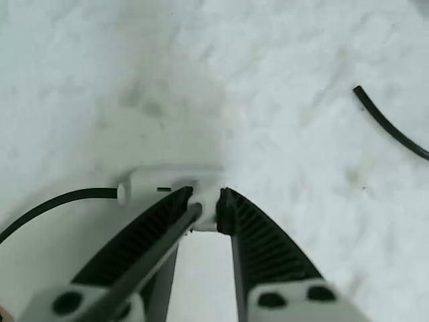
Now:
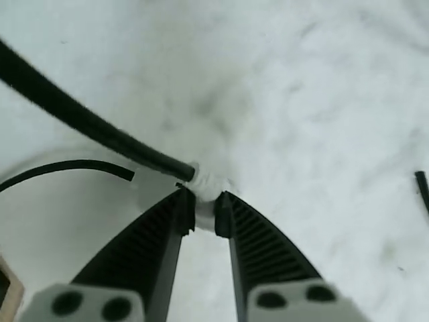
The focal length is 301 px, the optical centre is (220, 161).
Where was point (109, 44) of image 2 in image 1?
out of view
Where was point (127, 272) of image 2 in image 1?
on the gripper
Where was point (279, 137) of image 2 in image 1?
[202, 50]
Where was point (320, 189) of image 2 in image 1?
[267, 96]
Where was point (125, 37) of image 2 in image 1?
out of view
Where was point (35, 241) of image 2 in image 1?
out of view
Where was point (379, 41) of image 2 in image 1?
out of view
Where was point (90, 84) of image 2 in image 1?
out of view
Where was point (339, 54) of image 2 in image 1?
out of view
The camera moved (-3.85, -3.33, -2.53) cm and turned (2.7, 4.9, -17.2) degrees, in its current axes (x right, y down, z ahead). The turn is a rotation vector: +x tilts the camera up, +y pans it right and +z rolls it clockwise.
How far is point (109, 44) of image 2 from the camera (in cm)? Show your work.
Match in image 1: out of view, so can't triangulate
Depth ≈ 16.5 cm
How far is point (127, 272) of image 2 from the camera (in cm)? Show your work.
Match in image 1: it moves with the camera, so can't triangulate
Depth ≈ 8.6 cm
